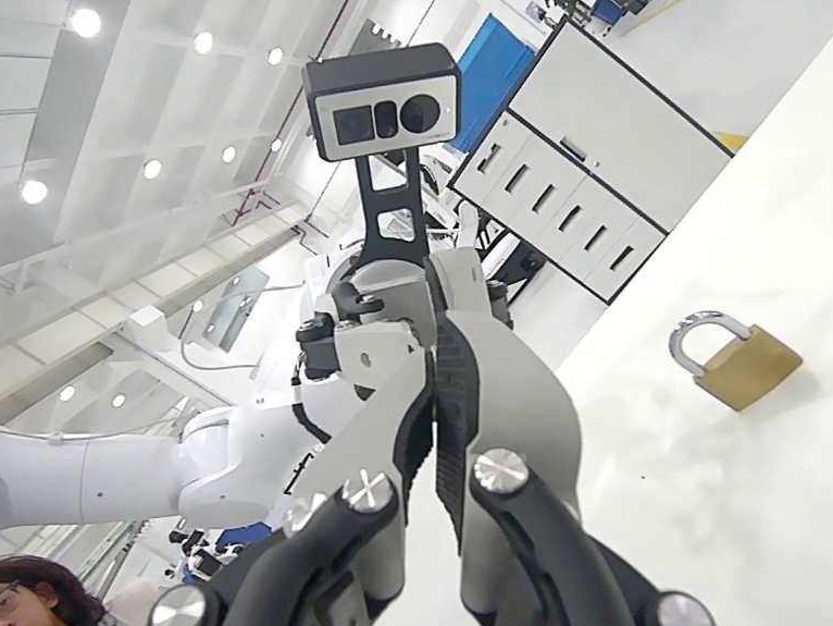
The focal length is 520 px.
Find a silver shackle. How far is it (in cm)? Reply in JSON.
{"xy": [700, 316], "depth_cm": 28.5}
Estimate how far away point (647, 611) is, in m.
0.071
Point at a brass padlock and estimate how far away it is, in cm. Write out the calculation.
Pixel: (754, 364)
Edges: (707, 390), (752, 325)
Size in pixels = sqrt((752 - 707)^2 + (390 - 325)^2) = 79 px
True size: about 4.2 cm
Depth = focal length * true size / size in pixels = 520 * 4.2 / 79 = 27.6 cm
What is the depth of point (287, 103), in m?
5.954
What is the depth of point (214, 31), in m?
4.388
